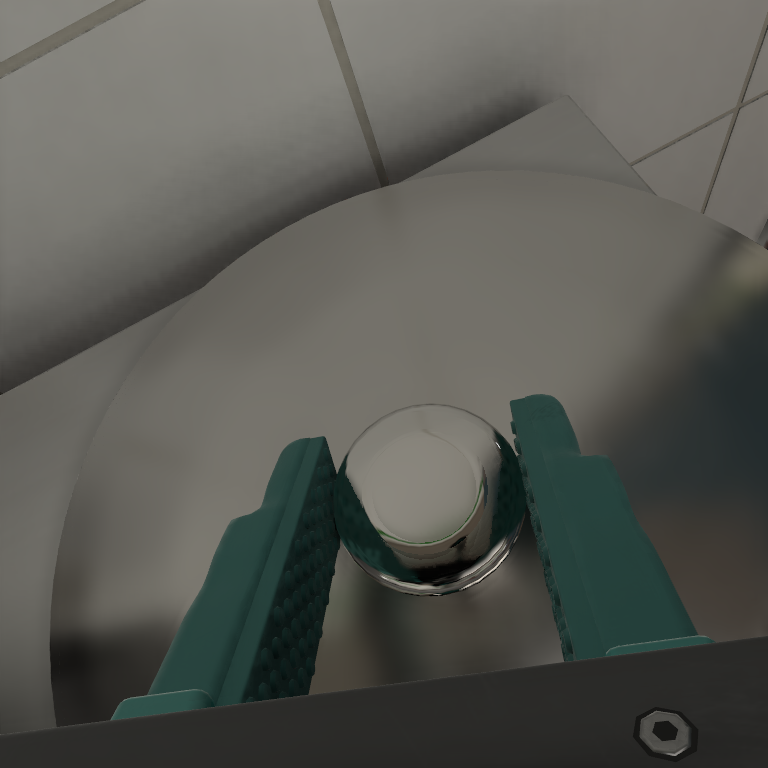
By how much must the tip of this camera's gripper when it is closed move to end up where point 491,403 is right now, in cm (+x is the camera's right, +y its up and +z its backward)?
(1.8, 1.1, -1.7)

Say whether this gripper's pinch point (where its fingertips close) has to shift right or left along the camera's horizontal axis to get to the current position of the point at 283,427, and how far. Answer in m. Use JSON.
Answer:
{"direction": "left", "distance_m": 0.037}

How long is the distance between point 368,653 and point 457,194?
5.57 inches

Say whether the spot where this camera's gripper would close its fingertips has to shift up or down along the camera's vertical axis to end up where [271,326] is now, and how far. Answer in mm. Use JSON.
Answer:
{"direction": "up", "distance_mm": 34}

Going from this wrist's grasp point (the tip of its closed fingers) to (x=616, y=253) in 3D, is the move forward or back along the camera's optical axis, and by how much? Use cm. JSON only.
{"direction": "forward", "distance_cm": 3.8}

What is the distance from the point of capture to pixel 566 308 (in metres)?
0.18

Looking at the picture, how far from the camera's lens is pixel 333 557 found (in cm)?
13.8

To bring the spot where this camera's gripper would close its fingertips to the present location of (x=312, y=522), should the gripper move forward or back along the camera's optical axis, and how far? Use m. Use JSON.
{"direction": "back", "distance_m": 0.024}

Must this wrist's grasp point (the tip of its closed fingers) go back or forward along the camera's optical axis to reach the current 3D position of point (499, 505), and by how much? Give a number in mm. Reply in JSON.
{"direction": "back", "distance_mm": 18}

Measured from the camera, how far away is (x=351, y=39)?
0.763 ft

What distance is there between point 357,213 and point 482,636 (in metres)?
0.14

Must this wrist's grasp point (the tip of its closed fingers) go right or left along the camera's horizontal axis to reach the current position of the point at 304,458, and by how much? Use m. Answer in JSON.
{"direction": "left", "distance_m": 0.026}

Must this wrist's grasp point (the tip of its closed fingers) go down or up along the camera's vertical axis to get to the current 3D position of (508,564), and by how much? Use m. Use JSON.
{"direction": "down", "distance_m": 0.025}

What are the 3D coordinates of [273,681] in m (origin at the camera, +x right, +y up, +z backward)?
(-0.016, -0.042, -0.094)

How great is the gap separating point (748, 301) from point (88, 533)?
19.8 cm

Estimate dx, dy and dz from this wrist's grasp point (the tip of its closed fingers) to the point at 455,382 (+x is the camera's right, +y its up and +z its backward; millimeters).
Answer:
(9, 17, -22)

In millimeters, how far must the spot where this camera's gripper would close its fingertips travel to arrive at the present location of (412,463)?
12

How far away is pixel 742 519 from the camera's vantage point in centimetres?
15.1

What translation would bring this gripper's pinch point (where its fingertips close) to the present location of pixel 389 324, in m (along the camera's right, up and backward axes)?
(-0.008, 0.033, -0.037)

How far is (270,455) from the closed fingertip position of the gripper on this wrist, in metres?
0.05
